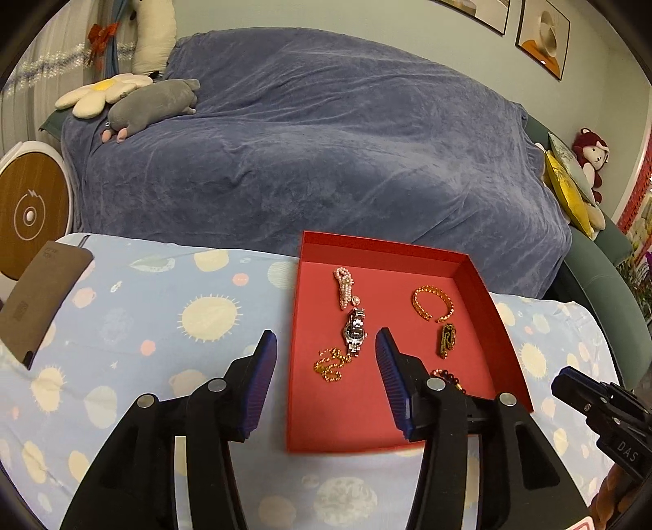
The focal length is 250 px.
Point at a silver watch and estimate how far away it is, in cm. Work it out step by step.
Location: (354, 334)
Edge pixels: (347, 352), (363, 309)
Size in the image = √((363 − 347)² + (352 − 309)²) = 46 px
Actual size ≈ 4.9 cm
Distance = focal length × actual size ÷ size in the image = 250 × 4.9 ÷ 46 = 26.6 cm
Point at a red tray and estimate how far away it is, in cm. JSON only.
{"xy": [347, 414], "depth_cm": 20.3}
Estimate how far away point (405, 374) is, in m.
0.084
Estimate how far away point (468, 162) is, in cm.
85.8
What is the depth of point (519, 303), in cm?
35.7
